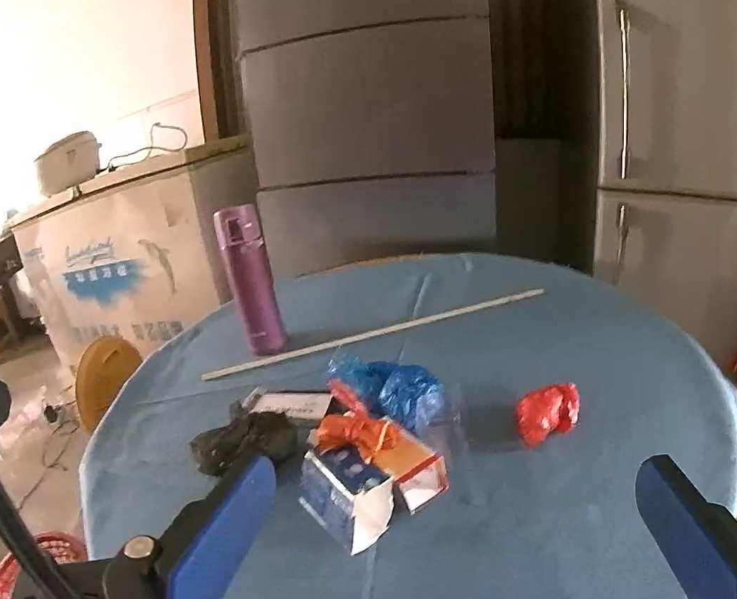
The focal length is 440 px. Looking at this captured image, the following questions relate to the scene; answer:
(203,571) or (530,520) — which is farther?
(530,520)

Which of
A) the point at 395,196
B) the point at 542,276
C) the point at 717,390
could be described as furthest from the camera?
the point at 395,196

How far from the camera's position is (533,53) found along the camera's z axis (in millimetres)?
1307

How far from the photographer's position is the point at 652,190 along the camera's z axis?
82.3 cm

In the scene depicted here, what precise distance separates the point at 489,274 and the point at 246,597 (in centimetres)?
66.7

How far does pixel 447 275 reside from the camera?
0.80 metres

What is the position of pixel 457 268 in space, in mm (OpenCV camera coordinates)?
(170, -61, 829)

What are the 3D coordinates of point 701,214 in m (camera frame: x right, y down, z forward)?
(0.775, -0.220, 0.802)

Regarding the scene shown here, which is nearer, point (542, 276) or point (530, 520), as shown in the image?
point (530, 520)

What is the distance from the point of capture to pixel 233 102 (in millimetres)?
1670

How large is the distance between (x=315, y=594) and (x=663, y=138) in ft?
3.38

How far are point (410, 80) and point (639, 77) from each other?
0.50 metres

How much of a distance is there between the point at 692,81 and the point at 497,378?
828mm

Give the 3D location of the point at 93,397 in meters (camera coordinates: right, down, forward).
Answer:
(-0.830, 0.264, 1.083)

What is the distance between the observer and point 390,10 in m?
0.77

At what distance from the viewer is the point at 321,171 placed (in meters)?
0.96

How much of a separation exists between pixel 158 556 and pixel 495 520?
324 millimetres

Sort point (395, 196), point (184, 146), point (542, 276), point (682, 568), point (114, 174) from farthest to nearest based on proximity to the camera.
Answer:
point (184, 146)
point (114, 174)
point (395, 196)
point (542, 276)
point (682, 568)

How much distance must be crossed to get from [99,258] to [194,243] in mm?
439

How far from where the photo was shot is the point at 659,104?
73.3 centimetres

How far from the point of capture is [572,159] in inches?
46.60

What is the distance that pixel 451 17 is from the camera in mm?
748
